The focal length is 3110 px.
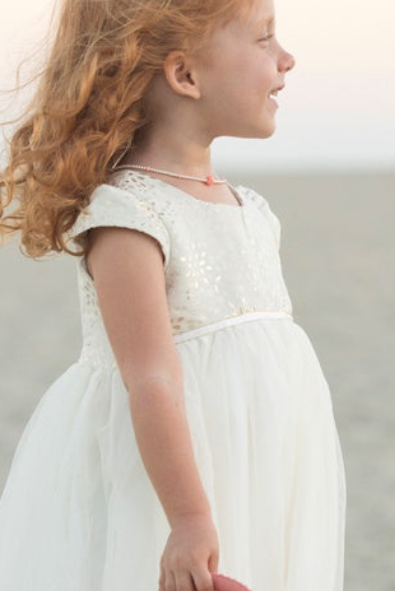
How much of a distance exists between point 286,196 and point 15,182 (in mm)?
58702

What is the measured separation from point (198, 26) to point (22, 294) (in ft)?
92.1

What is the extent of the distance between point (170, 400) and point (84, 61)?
2.15ft

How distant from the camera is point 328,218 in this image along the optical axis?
165 ft

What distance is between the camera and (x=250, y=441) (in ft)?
16.6

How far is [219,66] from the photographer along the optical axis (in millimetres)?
5202

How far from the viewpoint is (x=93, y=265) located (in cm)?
503

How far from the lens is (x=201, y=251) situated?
512 cm

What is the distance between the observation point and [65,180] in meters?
5.14

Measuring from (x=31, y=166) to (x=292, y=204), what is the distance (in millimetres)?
52853

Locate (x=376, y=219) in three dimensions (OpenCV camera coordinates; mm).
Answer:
(2847, -1205, 49581)

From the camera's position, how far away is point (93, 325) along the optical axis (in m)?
5.22

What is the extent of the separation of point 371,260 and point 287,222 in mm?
11703

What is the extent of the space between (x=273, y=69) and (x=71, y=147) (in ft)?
1.28

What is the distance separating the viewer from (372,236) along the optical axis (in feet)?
143

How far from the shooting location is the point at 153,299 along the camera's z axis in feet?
16.1

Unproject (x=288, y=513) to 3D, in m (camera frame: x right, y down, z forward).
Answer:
(0.15, 0.36, 5.16)

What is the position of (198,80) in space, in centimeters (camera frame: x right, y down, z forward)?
(0, -36, 520)
